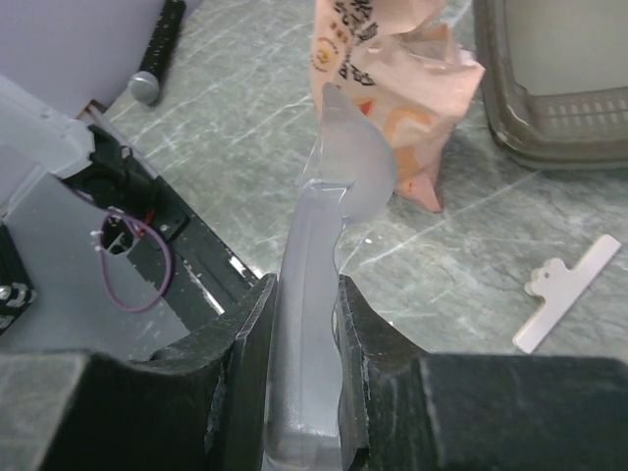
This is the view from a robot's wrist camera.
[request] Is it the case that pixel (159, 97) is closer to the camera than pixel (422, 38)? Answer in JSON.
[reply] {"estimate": false}
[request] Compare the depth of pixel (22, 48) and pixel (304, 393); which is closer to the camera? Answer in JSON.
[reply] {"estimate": "pixel (304, 393)"}
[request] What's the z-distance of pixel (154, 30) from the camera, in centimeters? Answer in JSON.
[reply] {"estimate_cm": 72.2}
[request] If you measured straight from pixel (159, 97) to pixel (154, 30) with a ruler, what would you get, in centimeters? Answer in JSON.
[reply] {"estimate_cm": 13.3}
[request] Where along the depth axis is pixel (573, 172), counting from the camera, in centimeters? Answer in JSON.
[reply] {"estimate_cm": 43.1}
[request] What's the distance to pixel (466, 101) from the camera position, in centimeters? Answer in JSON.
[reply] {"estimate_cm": 31.8}
